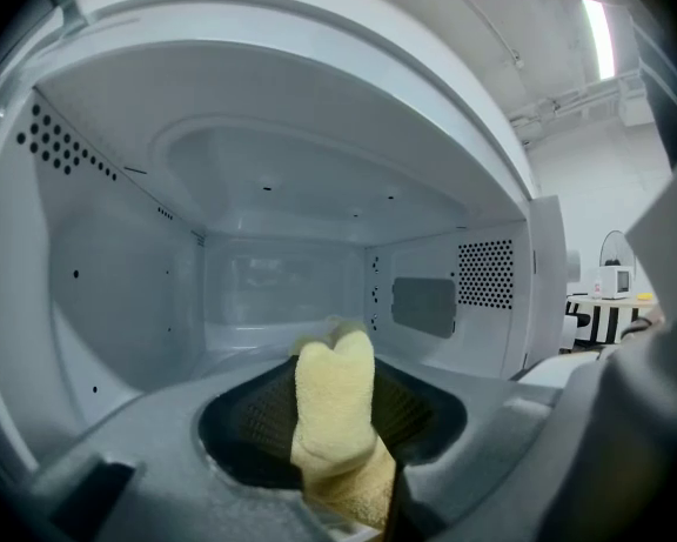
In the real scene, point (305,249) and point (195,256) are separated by 6 inches, point to point.
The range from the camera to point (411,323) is 9 inches.
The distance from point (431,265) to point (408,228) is 2 inches.
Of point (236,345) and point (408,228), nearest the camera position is point (408,228).
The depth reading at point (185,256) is 7 inches.
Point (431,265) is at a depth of 8 inches.
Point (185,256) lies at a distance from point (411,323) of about 12 inches.
